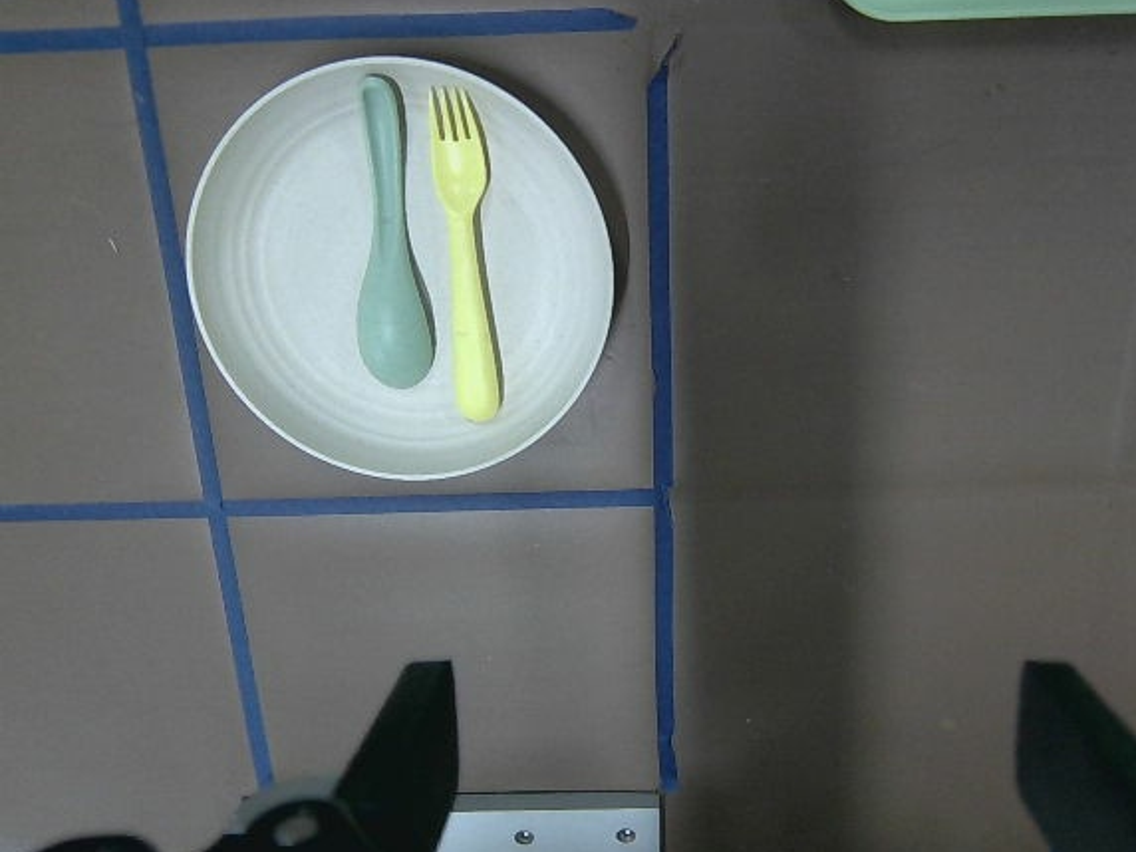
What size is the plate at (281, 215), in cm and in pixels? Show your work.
True size ≈ 20.1 cm
Edges: (245, 113), (554, 422)
Apparent size = √((554 − 245)² + (422 − 113)²) = 437 px
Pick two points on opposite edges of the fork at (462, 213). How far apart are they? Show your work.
True size ≈ 15.9 cm
Edges: (455, 91), (475, 420)
Apparent size = √((475 − 455)² + (420 − 91)²) = 330 px
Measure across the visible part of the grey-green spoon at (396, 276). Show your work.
True size ≈ 14.2 cm
Edges: (396, 90), (396, 386)
Apparent size = 386 − 90 = 296 px
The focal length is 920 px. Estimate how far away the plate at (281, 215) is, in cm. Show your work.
Distance from the camera = focal length × true size ÷ apparent size = 920 × 20.1 ÷ 437 = 42.3 cm
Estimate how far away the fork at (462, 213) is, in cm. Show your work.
Distance from the camera = focal length × true size ÷ apparent size = 920 × 15.9 ÷ 330 = 44.3 cm
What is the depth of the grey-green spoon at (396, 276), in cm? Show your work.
Distance from the camera = focal length × true size ÷ apparent size = 920 × 14.2 ÷ 296 = 44.1 cm
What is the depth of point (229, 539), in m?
0.50
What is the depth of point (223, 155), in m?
0.42
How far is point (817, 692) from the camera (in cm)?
53.2
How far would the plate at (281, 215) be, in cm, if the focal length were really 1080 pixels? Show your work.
Distance from the camera = focal length × true size ÷ apparent size = 1080 × 20.1 ÷ 437 = 49.7 cm
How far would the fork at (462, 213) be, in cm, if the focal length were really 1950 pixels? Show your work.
Distance from the camera = focal length × true size ÷ apparent size = 1950 × 15.9 ÷ 330 = 94.0 cm
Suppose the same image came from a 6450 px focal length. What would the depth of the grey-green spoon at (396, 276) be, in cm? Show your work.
Distance from the camera = focal length × true size ÷ apparent size = 6450 × 14.2 ÷ 296 = 309.4 cm
